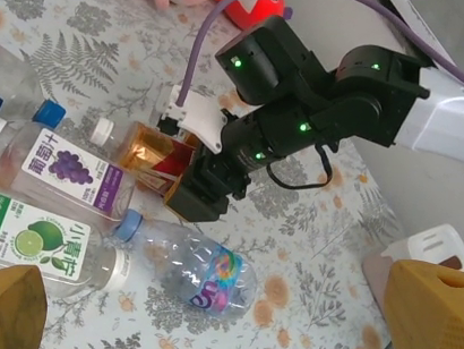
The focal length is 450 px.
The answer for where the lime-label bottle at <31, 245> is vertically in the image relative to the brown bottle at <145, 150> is down.
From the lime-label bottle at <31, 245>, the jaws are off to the right as seen in the photo.
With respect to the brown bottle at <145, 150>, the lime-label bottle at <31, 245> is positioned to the left in the frame.
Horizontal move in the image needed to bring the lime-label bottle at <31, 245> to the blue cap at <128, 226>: right.
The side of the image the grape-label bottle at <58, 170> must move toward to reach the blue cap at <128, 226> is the right.
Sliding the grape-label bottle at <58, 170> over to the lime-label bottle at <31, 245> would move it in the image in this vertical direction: down.
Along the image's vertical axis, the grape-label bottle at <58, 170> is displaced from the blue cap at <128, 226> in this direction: up.
